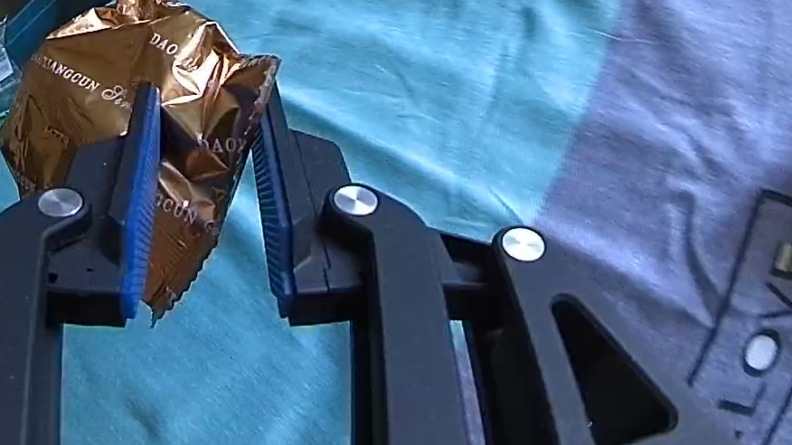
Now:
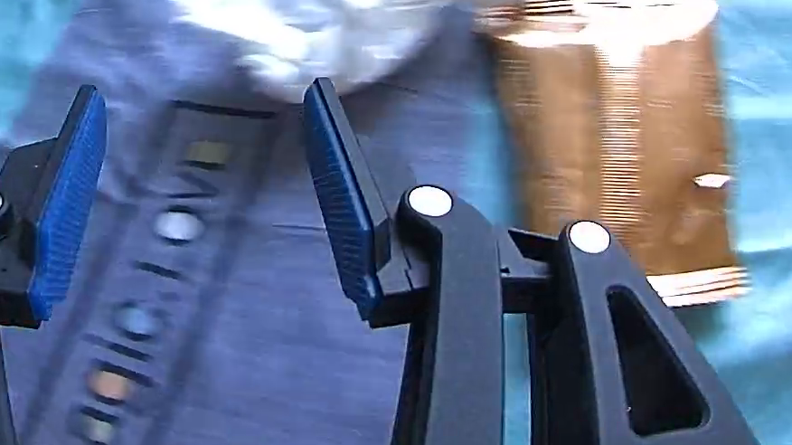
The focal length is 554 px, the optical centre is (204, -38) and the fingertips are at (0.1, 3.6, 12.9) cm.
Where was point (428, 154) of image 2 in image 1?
out of view
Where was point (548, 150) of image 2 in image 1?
out of view
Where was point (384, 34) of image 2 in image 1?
out of view
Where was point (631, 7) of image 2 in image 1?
out of view
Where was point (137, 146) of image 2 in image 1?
[724, 249]
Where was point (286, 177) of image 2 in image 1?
out of view
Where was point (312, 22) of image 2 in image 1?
out of view
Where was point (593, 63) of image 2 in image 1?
out of view
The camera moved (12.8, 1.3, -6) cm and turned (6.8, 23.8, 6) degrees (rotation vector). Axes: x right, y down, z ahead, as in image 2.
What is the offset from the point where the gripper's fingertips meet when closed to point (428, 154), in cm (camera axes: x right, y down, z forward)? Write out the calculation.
Match in image 1: out of view, so can't triangulate
Estimated depth ≈ 14.8 cm
Right of the camera ≈ 6.6 cm
Down from the camera ≈ 5.7 cm
Offset = (right, down, depth) − fingertips = (6.6, 5.7, 14.8) − (0.1, 3.6, 12.9) = (6.5, 2.1, 1.9) cm
Between the fingers? no
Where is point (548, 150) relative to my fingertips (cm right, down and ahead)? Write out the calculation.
Match in image 1: out of view, so can't triangulate
Estimated depth ≈ 12.7 cm
Right of the camera ≈ 9.6 cm
Down from the camera ≈ 5.3 cm
Offset = (right, down, depth) − fingertips = (9.6, 5.3, 12.7) − (0.1, 3.6, 12.9) = (9.5, 1.7, -0.2) cm
Between the fingers? no
